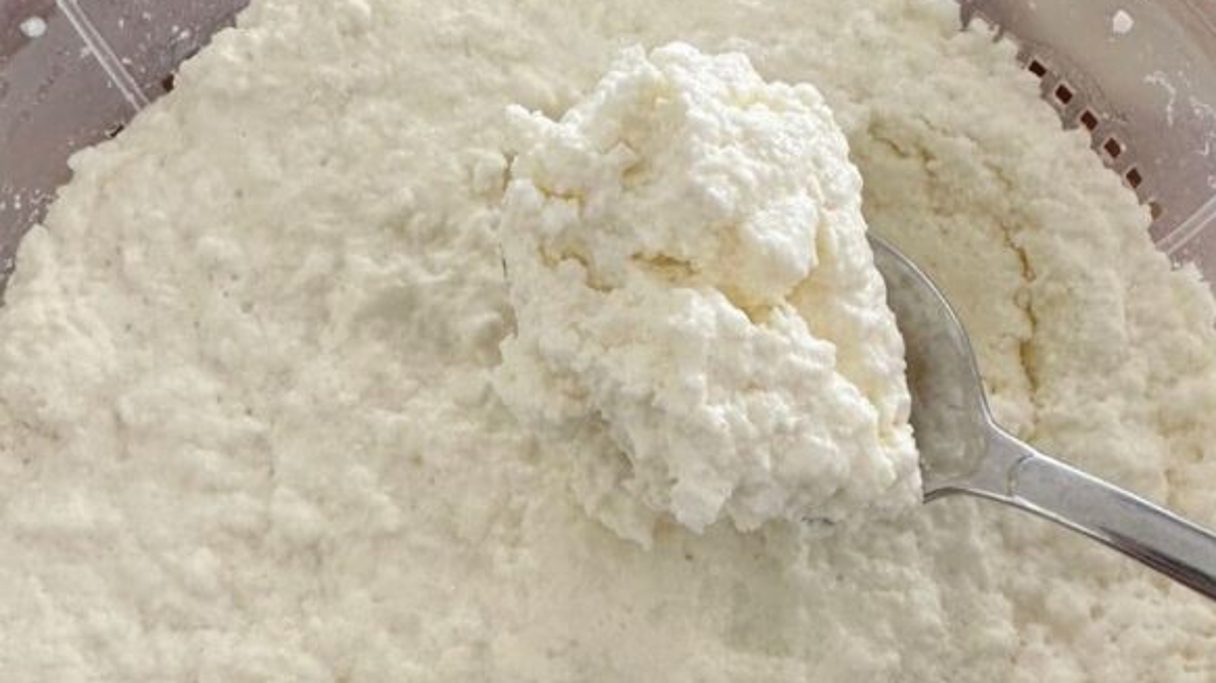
What's the grasp width for the white ricotta cheese at <703, 301>? Roughly is fine. Write numbers in words.
Answer:
Five centimetres
How far into the scene is the white ricotta cheese at <703, 301>, counting from the camera? Roughly is fine. Write numbers in words.
Answer:
Thirty centimetres
